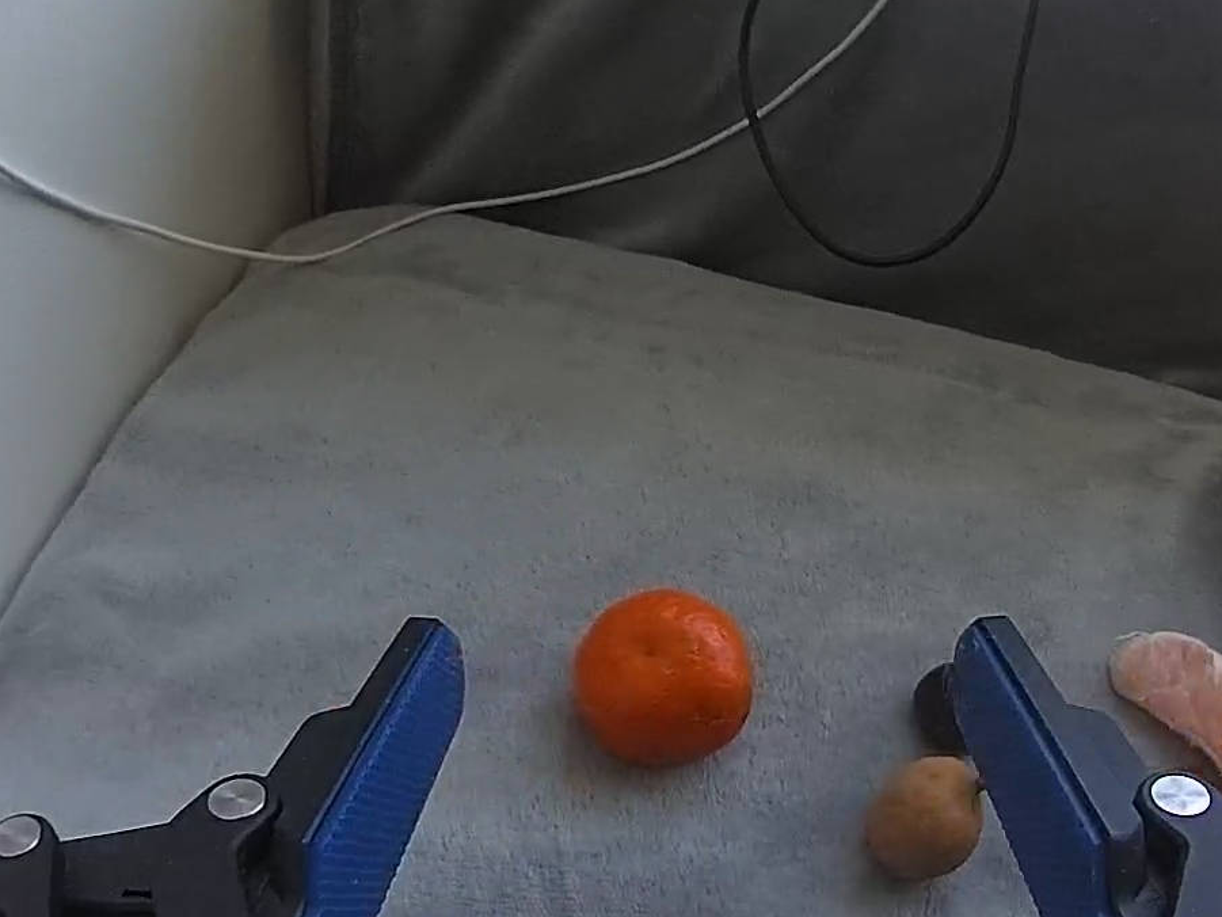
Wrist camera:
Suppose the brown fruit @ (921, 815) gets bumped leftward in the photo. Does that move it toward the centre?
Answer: yes
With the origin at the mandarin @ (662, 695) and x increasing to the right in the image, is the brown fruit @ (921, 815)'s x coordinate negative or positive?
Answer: positive
